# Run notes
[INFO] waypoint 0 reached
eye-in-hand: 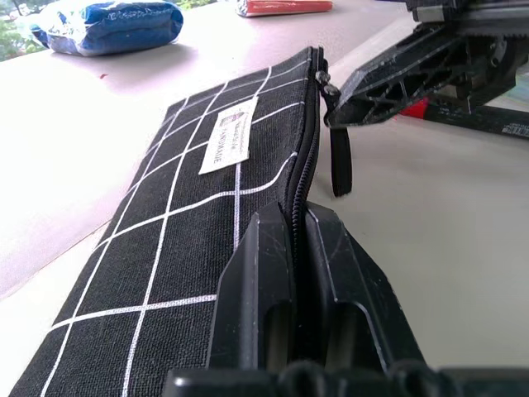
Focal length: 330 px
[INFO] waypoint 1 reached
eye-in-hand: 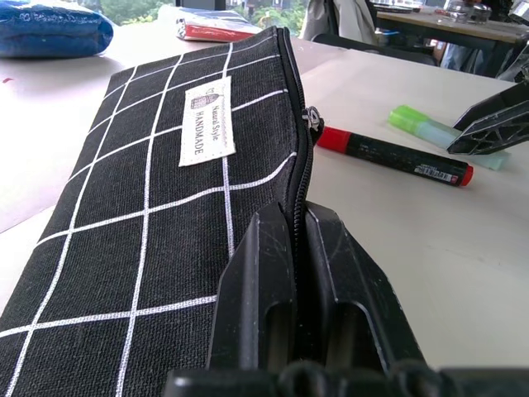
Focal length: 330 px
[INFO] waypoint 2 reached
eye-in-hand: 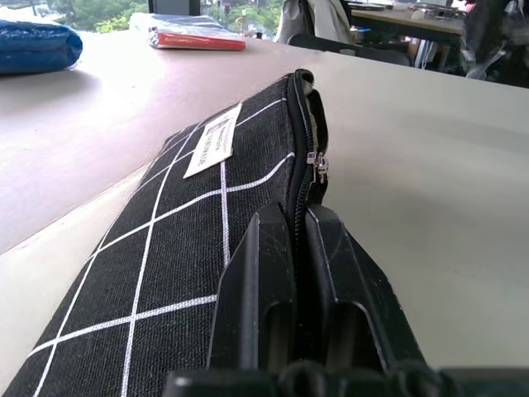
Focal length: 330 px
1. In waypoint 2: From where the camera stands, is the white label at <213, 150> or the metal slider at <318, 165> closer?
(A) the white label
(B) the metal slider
B
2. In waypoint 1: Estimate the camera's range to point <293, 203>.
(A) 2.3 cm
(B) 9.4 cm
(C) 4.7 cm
B
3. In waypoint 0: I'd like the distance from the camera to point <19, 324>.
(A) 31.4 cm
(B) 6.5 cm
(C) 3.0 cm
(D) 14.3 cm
D
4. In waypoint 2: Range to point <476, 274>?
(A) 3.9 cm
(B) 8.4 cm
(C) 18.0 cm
C
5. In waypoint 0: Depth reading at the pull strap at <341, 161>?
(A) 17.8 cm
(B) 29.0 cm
A
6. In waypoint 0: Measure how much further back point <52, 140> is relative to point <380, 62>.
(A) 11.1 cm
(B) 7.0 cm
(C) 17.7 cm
A
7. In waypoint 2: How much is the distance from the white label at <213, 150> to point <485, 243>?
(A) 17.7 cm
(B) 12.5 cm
A
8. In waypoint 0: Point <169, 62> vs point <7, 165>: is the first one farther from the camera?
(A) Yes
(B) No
A
